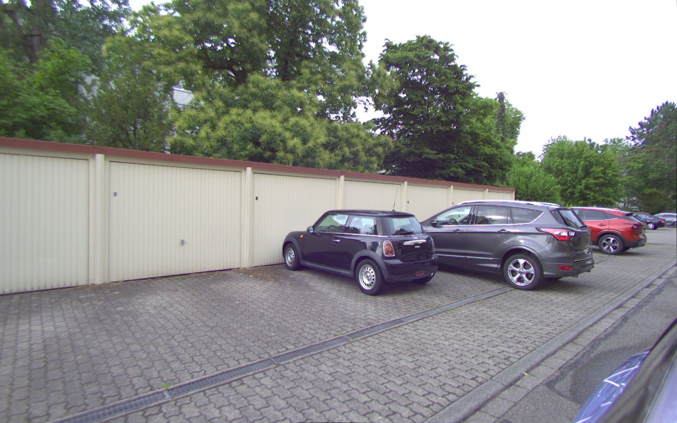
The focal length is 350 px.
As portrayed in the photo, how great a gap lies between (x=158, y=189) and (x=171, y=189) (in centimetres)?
24

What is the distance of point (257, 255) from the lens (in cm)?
830

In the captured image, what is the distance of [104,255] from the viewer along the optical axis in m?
6.32

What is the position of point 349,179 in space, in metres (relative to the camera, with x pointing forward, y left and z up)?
(10.23, -0.45, 0.78)

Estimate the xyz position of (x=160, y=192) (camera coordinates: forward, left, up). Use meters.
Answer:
(6.92, 3.42, 0.28)

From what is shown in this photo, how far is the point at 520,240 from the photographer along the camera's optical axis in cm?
681

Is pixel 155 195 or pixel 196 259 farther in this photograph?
pixel 196 259

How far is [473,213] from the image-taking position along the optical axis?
766 cm

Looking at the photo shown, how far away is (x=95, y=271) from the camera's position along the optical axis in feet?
20.4

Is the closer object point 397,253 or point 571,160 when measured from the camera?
point 397,253

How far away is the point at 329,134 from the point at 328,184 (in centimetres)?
490

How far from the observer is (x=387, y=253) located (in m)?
5.94

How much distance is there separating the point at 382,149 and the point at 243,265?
33.7ft

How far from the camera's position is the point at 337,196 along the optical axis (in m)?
9.94

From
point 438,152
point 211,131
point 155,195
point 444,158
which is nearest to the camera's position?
point 155,195

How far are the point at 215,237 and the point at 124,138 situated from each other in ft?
20.6

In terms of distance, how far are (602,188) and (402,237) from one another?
5233 cm

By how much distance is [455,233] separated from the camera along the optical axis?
784cm

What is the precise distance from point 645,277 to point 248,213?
29.7ft

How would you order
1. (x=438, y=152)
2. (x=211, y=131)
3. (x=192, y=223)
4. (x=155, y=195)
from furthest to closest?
(x=438, y=152) → (x=211, y=131) → (x=192, y=223) → (x=155, y=195)

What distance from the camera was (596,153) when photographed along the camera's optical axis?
40.5 m

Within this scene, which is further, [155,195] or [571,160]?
[571,160]

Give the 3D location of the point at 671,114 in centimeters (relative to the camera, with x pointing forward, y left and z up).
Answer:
(4646, -4481, 1186)
